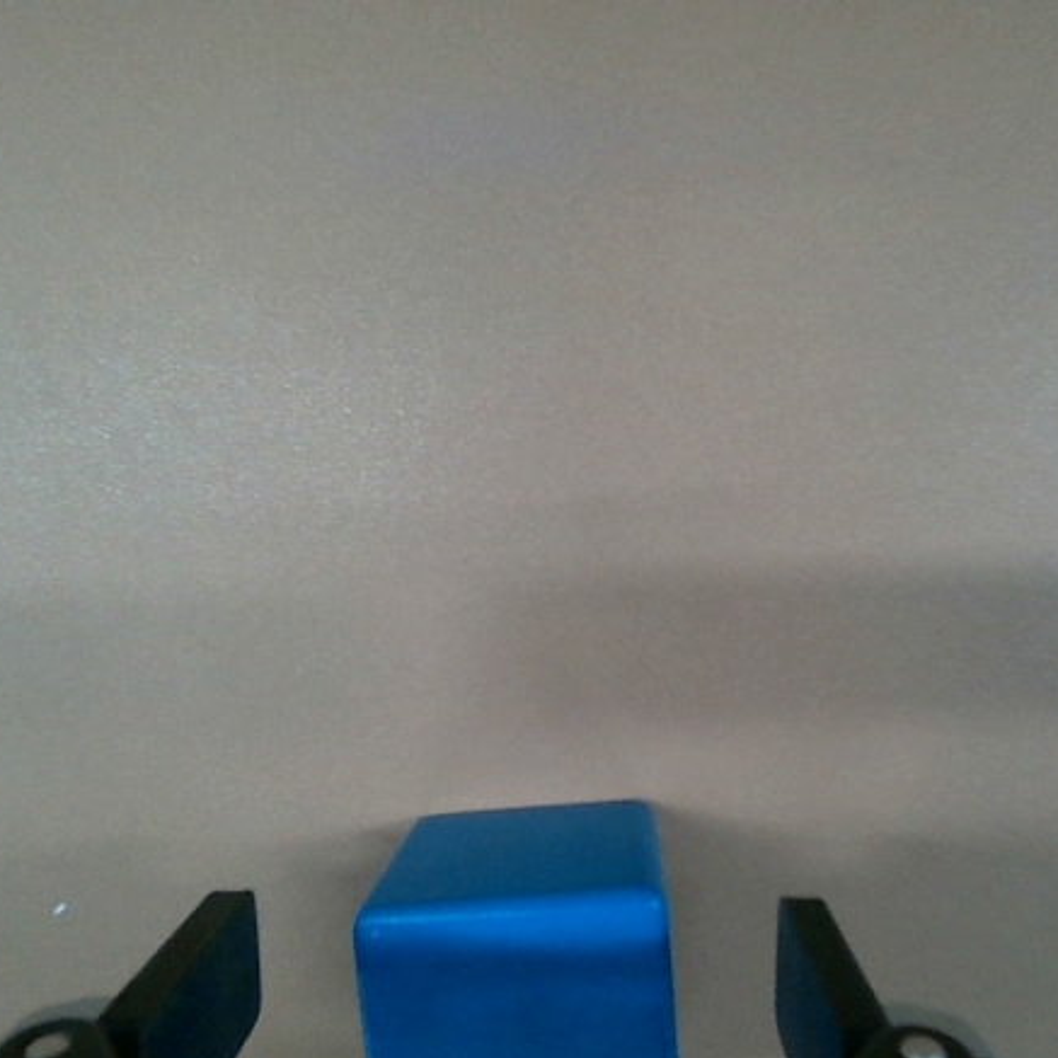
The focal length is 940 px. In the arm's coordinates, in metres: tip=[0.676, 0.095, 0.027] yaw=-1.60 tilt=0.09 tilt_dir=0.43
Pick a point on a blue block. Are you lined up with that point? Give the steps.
Blue block: at (519, 976)
Spot straight below the gripper: (528, 925)
Gap right in the picture ≈ 0.001 m
Gap up in the picture ≈ -0.001 m
Picture right, in the arm's axes = (cos(yaw), sin(yaw)) = (cos(-1.60), sin(-1.60)) = (-0.029, -1.000)
Picture up, in the arm's axes = (-sin(yaw), cos(yaw)) = (1.000, -0.029)
Move = gap right · picture right + gap up · picture up = 0.001 · (-0.029, -1.000) + (-0.001) · (1.000, -0.029) = (-0.001, -0.001) m
New position = tip + move = (0.676, 0.095) + (-0.001, -0.001) = (0.675, 0.094) m
Length of the move = √((-0.001)² + (-0.001)²) = 0.001 m
Lined up (within 0.02 m)? 0.001 < 0.02, so yes
